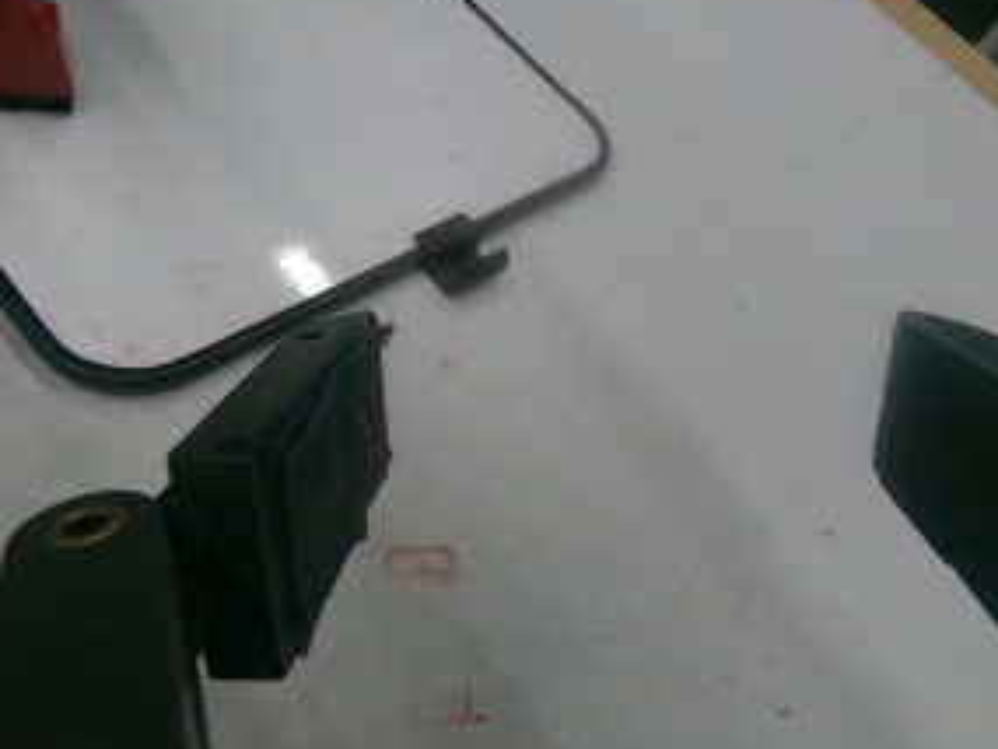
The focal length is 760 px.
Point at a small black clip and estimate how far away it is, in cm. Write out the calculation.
Location: (456, 267)
Edge pixels: (445, 221), (474, 280)
Size in the image = √((474 − 445)² + (280 − 221)²) = 66 px
Actual size ≈ 1.7 cm
Depth = focal length × actual size / size in the image = 760 × 1.7 / 66 = 19.6 cm
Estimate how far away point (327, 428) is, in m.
0.08
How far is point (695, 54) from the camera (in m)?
0.29
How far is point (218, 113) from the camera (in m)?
0.19
